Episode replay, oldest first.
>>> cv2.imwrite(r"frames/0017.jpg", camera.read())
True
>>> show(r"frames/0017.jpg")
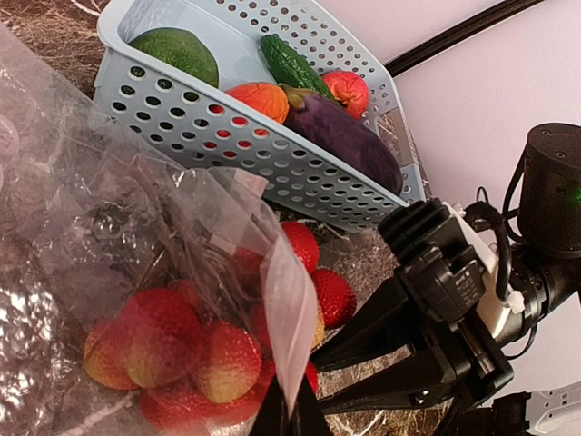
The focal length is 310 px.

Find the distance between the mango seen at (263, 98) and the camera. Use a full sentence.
Looking through the camera, the mango seen at (263, 98) is about 20.8 centimetres away.
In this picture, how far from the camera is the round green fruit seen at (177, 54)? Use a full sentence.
From where the picture was taken, the round green fruit seen at (177, 54) is about 14.7 centimetres away.
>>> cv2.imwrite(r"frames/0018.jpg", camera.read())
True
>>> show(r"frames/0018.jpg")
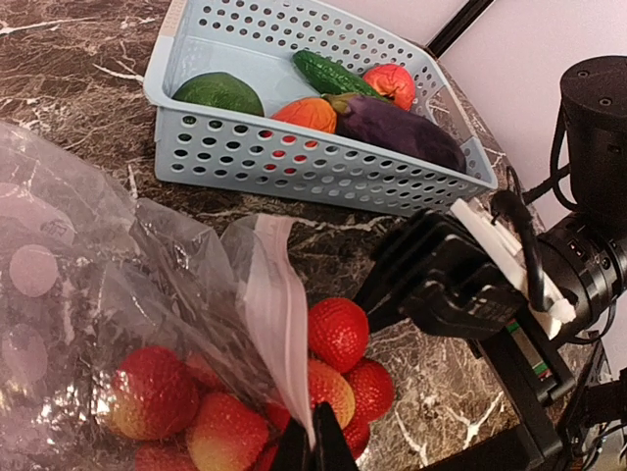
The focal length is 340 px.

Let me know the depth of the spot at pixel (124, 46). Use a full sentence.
The spot at pixel (124, 46) sits 25.8 centimetres from the camera.
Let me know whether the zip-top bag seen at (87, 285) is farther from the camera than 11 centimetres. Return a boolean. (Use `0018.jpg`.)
true
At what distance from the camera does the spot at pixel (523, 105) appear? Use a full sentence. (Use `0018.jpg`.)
The spot at pixel (523, 105) has a depth from the camera of 56.4 centimetres.
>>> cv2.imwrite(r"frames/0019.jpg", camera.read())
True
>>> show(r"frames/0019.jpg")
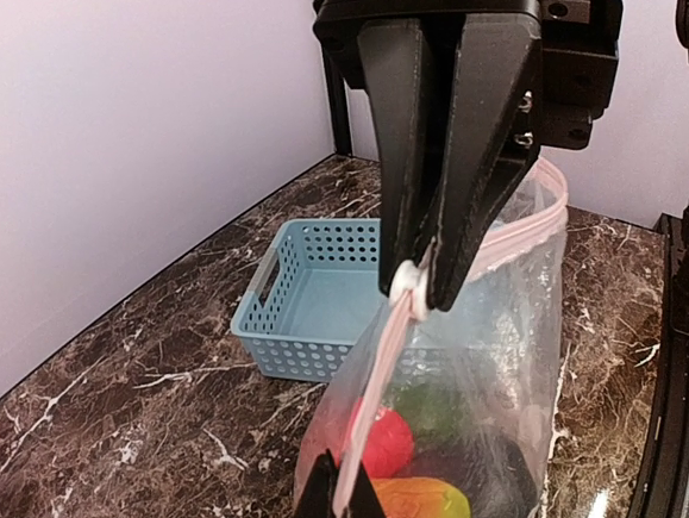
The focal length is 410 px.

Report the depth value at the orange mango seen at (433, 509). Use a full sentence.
The depth of the orange mango seen at (433, 509) is 13.6 centimetres.
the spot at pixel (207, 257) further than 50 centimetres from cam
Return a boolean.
true
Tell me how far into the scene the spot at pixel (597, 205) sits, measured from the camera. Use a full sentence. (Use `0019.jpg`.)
The spot at pixel (597, 205) lies at roughly 67.3 centimetres from the camera.
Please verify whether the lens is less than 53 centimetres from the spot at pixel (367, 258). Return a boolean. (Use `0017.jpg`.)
true
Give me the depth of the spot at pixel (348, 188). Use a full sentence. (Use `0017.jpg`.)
The range from the camera to the spot at pixel (348, 188) is 22.5 centimetres.
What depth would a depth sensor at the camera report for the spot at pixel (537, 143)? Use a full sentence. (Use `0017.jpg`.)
Judging by eye, the spot at pixel (537, 143) is 12.2 centimetres from the camera.
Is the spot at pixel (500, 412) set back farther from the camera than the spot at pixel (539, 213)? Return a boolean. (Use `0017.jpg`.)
true
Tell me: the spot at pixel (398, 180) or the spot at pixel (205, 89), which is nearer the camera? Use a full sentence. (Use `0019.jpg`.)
Of the spot at pixel (398, 180) and the spot at pixel (205, 89), nearest the camera position is the spot at pixel (398, 180).
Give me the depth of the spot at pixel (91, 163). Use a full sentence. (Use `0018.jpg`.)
The estimated depth of the spot at pixel (91, 163) from the camera is 20.0 centimetres.
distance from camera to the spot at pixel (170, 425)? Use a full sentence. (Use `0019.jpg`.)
The distance between the lens and the spot at pixel (170, 425) is 39.9 centimetres.
